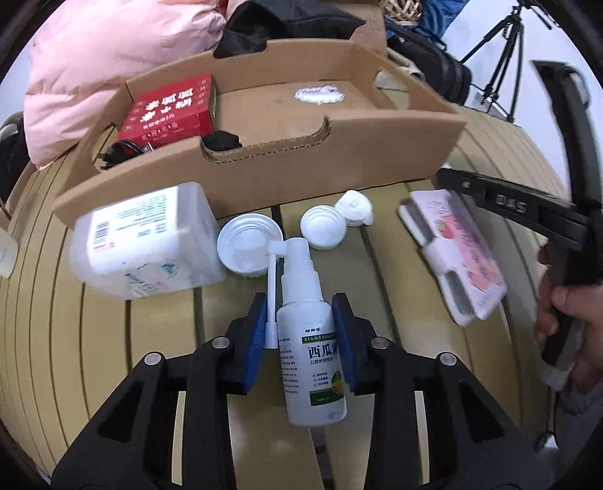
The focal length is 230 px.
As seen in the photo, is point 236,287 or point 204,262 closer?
point 204,262

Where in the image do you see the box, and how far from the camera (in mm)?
[264,169], 131 mm

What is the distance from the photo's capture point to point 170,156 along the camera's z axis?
0.10 meters

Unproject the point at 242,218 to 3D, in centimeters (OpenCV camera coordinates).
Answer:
(-3.5, -1.4, 14.2)

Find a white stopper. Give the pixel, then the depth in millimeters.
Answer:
(354,208), 158 millimeters

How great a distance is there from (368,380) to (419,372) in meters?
0.02

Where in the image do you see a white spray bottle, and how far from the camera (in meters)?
(310, 350), 0.093 meters

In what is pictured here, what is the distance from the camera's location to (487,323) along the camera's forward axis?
12.7 centimetres

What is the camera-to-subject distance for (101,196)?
0.10m

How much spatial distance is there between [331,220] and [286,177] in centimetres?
4.0

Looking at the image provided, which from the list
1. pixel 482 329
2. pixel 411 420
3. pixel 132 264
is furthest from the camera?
pixel 482 329

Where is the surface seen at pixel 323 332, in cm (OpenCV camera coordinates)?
(1.1, 4.1, 9.7)

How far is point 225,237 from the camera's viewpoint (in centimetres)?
13.4

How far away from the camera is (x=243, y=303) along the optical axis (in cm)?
13.5

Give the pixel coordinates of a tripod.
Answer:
(504, 60)

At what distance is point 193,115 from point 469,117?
1.358ft

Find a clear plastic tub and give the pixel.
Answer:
(146,245)

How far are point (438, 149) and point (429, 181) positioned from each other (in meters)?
0.04

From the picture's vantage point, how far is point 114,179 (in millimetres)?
95

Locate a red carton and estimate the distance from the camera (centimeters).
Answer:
(169, 109), 18.3 centimeters

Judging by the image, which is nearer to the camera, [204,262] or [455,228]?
[204,262]

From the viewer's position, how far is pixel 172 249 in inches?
3.48

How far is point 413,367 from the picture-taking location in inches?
2.63
